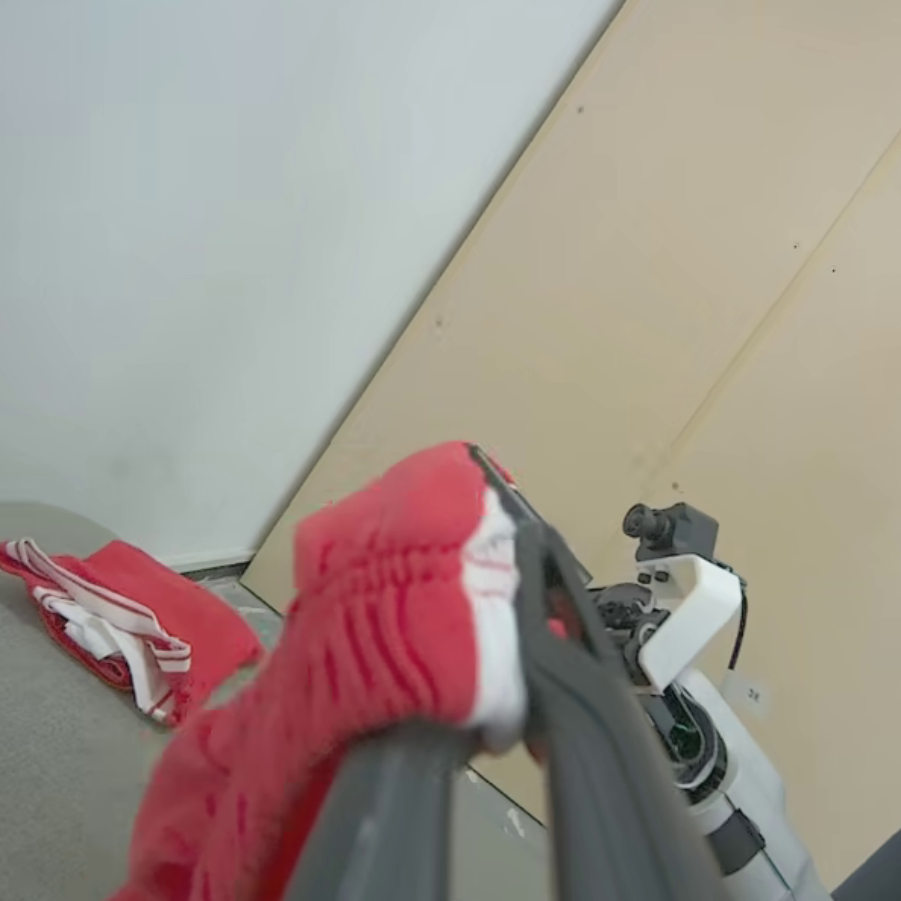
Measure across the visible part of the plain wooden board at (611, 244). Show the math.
Real size: about 53.2 cm
Endpoints: (512, 175), (745, 339)
Size in the image = sqrt((745 - 512)^2 + (339 - 175)^2) = 285 px
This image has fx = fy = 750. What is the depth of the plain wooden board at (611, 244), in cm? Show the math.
Distance = focal length * real size / size in the image = 750 * 53.2 / 285 = 140.0 cm
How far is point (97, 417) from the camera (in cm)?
97.3
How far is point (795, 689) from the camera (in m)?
1.25
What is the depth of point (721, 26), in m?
1.32
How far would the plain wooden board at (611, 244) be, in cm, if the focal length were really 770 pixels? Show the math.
Distance = focal length * real size / size in the image = 770 * 53.2 / 285 = 143.7 cm
